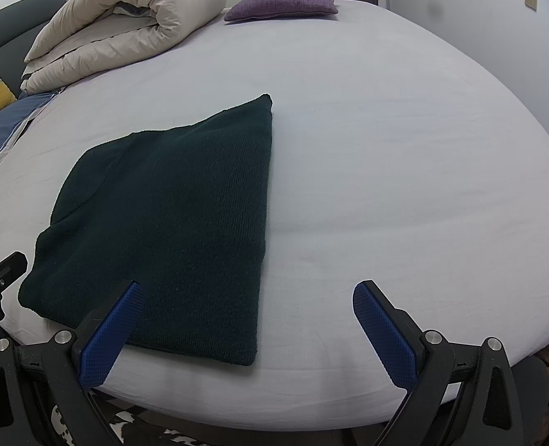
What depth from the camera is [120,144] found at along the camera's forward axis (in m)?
0.295

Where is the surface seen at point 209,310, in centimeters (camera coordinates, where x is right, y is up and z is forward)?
(-4.3, -6.0, 16.4)

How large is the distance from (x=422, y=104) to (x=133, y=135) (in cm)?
42.1

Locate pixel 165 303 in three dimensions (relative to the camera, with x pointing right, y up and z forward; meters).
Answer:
(-0.077, -0.058, 0.167)

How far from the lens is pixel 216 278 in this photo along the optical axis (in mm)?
177

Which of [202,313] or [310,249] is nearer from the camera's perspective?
[202,313]

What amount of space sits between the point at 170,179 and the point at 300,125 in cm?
17.4

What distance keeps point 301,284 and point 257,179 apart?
10.0cm

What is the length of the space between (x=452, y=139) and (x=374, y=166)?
0.444 feet

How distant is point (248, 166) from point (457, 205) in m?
0.215

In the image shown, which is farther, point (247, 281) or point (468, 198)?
point (468, 198)

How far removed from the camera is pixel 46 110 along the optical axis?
57.0cm

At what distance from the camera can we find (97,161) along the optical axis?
0.920 feet

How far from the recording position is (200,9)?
1.990ft

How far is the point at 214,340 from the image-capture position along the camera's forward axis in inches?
5.97

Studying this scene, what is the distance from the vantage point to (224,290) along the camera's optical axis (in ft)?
0.564

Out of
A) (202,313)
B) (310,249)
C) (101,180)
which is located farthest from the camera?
(101,180)

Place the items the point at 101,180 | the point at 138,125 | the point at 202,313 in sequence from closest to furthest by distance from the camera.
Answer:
the point at 202,313 < the point at 101,180 < the point at 138,125

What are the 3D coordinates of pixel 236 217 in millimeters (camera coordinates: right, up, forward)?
(-31, 5, 207)

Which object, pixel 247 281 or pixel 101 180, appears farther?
pixel 101 180

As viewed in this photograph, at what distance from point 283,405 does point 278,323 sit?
0.201 feet

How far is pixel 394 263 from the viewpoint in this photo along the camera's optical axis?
0.196m

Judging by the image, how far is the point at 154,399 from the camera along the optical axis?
142 mm
